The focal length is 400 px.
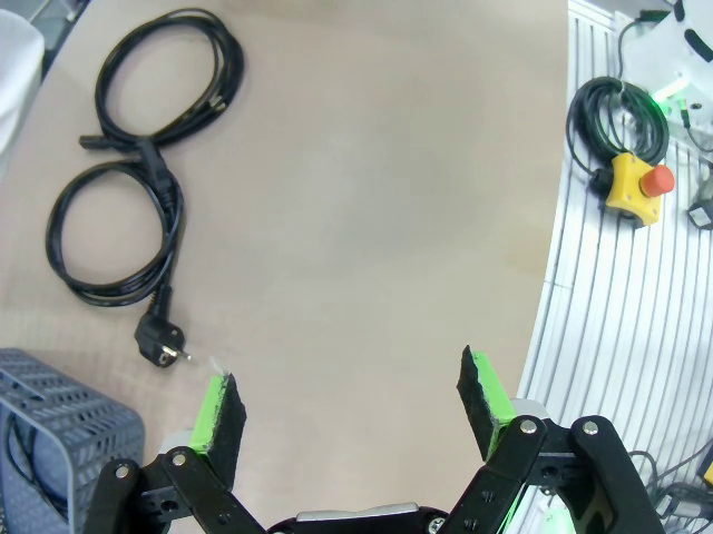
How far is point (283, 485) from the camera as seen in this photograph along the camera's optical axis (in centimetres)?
31.0

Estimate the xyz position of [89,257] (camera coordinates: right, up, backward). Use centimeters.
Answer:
(-25.7, 1.4, -33.0)

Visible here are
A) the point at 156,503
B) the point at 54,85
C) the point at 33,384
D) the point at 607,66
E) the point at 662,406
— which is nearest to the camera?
the point at 156,503

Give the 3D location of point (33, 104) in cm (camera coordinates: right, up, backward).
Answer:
(-39.5, 20.7, -34.8)

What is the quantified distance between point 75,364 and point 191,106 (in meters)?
0.275

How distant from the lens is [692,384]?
0.458m

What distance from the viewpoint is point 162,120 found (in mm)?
343

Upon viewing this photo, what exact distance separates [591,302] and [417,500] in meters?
0.344

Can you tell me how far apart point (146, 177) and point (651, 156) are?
25.51 inches

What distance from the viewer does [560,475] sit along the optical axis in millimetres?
88

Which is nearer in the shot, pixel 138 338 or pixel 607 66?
pixel 138 338

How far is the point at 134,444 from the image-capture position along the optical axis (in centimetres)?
29.7

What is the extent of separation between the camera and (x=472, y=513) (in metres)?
0.069

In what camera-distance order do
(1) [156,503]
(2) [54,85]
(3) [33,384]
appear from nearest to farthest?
(1) [156,503], (3) [33,384], (2) [54,85]

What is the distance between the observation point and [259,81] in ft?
1.137

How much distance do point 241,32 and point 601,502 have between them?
1.469 ft

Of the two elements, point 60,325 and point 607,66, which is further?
point 607,66

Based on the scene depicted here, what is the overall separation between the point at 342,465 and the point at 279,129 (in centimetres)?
29.7

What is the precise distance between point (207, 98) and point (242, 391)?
26.3 centimetres

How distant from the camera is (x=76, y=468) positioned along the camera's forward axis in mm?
197

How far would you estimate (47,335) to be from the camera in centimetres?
32.2

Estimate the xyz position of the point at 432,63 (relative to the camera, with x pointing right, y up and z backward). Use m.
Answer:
(0.073, 0.201, -0.349)

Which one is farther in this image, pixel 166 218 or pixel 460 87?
pixel 460 87
